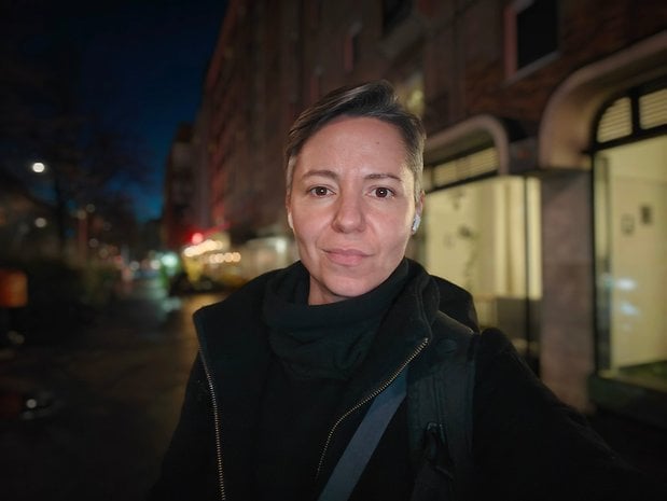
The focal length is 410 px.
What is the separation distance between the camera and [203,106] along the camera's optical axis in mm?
52000

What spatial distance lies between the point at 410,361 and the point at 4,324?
35.4ft

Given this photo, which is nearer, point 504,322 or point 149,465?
point 149,465

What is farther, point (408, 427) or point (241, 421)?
point (241, 421)

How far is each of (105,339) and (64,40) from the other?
12.6 metres

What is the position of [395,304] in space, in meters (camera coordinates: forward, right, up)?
(1.40, 0.21, -0.18)

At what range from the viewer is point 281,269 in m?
1.91

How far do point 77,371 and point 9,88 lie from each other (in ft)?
23.0

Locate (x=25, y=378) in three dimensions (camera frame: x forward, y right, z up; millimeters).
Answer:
(7195, -5401, -2247)

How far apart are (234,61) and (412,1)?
2818 cm

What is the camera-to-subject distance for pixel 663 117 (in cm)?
449

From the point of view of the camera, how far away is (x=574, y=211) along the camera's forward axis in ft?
17.9

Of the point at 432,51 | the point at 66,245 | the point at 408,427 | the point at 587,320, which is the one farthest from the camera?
the point at 66,245

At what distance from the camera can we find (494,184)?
907cm

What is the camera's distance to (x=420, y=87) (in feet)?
30.9

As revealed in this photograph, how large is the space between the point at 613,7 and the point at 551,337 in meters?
4.17

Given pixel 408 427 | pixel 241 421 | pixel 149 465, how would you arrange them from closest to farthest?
pixel 408 427 < pixel 241 421 < pixel 149 465

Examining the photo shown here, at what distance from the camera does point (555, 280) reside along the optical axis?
5.67 meters

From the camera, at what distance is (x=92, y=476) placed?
12.8 ft

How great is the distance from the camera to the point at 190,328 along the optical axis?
41.6 feet

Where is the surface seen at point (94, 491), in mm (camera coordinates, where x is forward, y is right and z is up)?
(3641, -2121, -2140)

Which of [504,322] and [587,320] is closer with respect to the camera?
[587,320]

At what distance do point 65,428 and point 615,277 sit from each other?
287 inches
